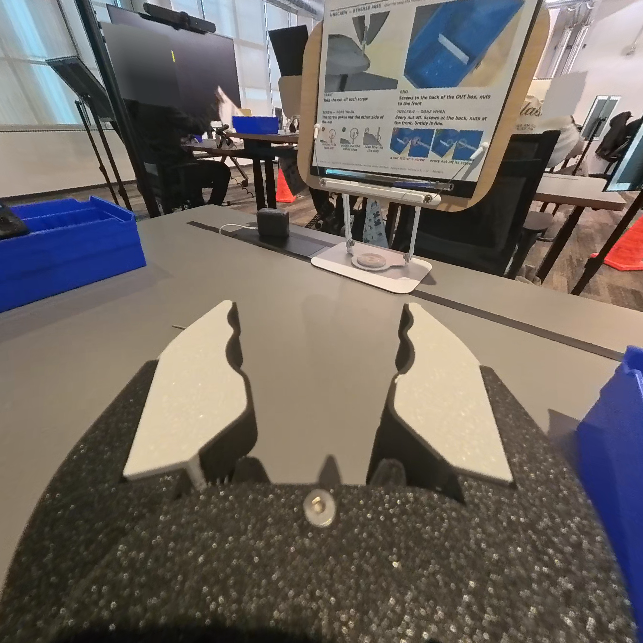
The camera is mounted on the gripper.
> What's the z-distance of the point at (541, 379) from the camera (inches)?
13 inches
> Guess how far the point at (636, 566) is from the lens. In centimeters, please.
15 centimeters
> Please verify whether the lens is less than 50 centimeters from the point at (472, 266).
no
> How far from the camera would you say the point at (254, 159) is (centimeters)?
247 centimeters
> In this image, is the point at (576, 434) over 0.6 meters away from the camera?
no
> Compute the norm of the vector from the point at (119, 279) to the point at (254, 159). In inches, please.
96 inches
